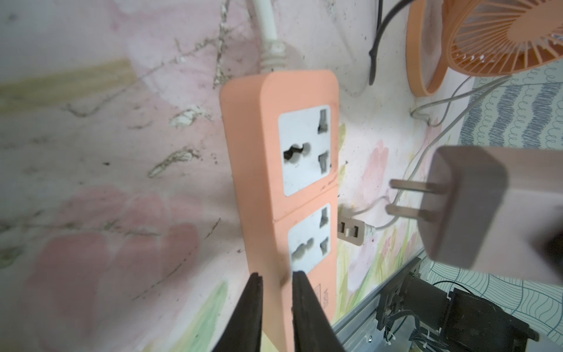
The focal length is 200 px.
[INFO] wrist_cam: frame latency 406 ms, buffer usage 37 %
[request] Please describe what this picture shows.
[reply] The picture shows a power strip with pale panels of socket holes lying on a floral-patterned surface, with a grey object bearing two metal prongs to its right, several cables, and dark gripper fingers at the lower edge.
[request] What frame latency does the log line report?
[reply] 406 ms.
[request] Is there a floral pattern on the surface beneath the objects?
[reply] Yes, the surface has a floral pattern.
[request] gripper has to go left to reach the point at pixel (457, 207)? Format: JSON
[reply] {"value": false}
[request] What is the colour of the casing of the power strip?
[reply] Peach-orange.
